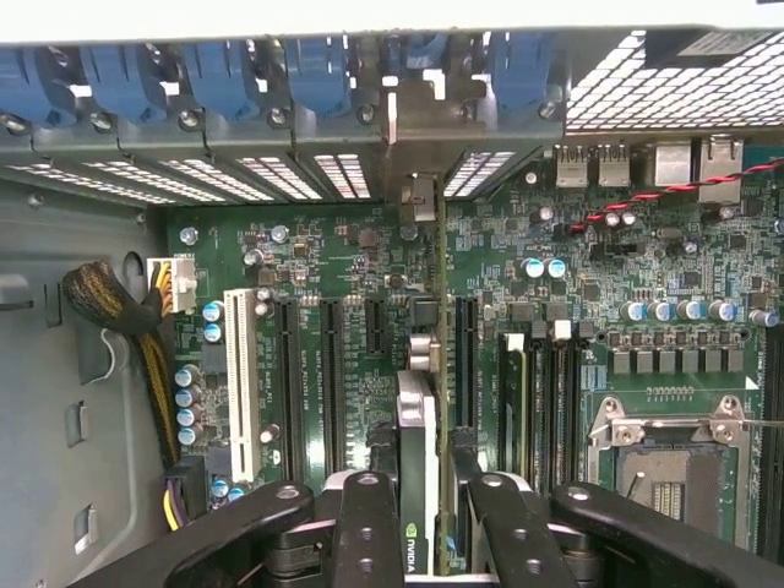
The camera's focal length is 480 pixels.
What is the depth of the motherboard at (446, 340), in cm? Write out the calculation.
Physical size ≈ 27.5 cm
Endpoints: (176, 322), (765, 362)
Apparent size = √((765 - 176)² + (362 - 322)²) = 590 px
Depth = focal length · physical size / apparent size = 480 · 27.5 / 590 = 22.4 cm
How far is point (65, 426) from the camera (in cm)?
16.2
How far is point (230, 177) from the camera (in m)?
0.15
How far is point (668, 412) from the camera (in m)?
0.22
